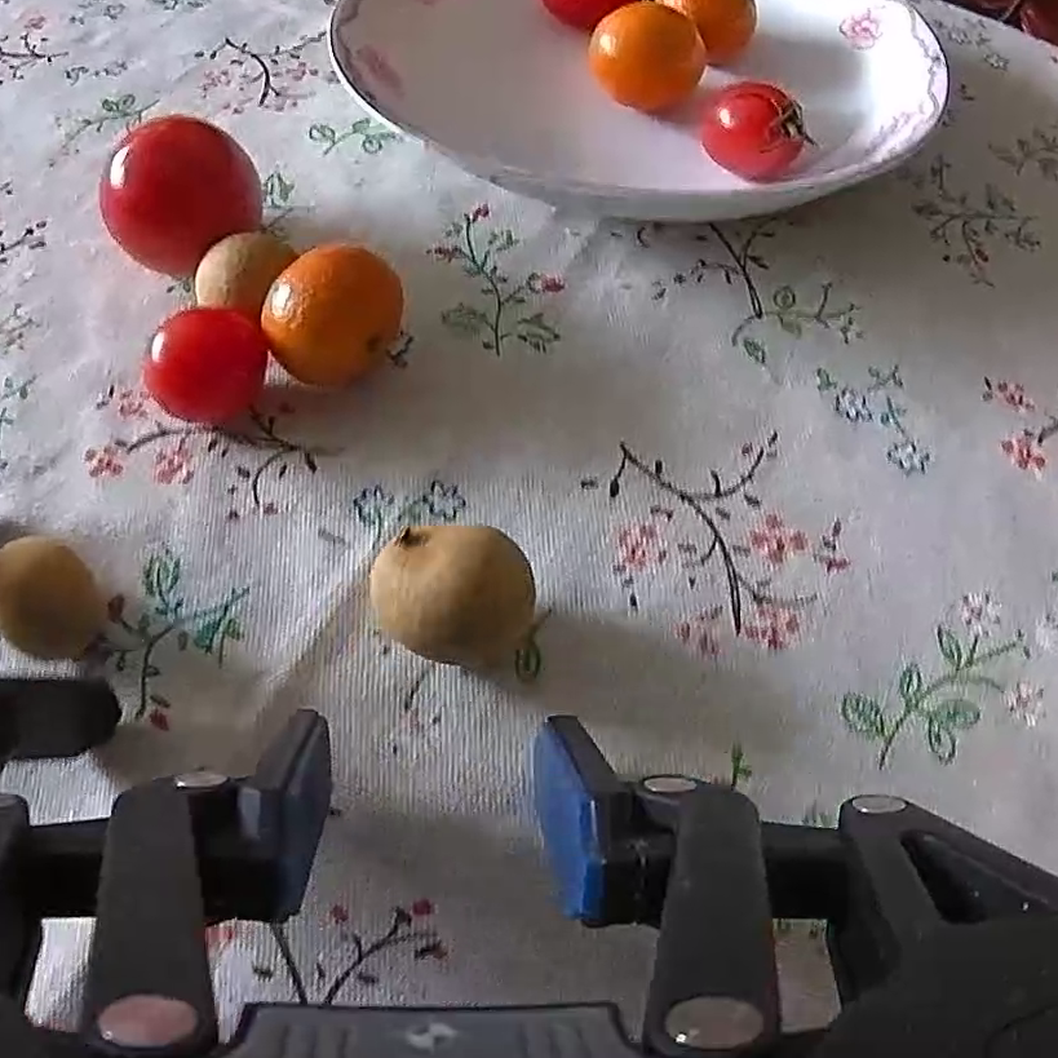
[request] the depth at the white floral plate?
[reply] It's roughly 28.0 cm from the lens.
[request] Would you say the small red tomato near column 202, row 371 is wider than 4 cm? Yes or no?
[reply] No
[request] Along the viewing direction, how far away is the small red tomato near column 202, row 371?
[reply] I'd say 20.5 cm.
